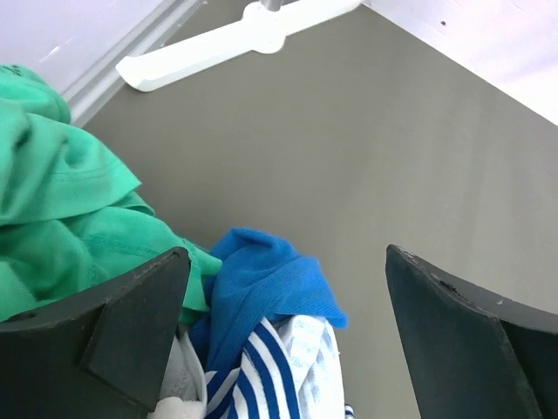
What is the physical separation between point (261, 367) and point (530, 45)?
1.846 ft

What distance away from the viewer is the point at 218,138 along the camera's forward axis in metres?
0.362

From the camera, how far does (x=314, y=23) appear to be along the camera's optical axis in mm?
463

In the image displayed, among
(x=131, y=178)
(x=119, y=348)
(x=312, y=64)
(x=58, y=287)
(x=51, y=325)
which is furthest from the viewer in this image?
(x=312, y=64)

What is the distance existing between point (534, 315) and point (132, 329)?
3.97 inches

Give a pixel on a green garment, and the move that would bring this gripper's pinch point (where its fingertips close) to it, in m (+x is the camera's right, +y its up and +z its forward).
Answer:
[61, 210], offset (-0.102, 0.019, 0.005)

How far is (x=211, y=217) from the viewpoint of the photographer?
0.328 meters

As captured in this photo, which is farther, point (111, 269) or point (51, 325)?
point (111, 269)

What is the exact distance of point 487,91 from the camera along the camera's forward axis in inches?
20.62

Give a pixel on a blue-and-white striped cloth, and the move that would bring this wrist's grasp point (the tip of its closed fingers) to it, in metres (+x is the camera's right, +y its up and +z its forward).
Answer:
(271, 376), offset (-0.006, -0.057, 0.005)

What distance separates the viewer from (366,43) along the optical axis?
1.594 ft

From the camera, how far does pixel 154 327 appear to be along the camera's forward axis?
112mm

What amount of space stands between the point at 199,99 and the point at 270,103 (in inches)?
3.22

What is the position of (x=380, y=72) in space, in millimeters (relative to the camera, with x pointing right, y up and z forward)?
(135, 192, 472)

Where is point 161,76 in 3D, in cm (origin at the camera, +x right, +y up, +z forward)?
(-12.7, 13.9, 35.2)

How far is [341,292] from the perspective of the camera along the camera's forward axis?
1.109 feet

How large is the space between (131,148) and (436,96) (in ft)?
1.353

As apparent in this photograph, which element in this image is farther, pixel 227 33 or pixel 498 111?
pixel 498 111

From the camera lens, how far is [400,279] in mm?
129
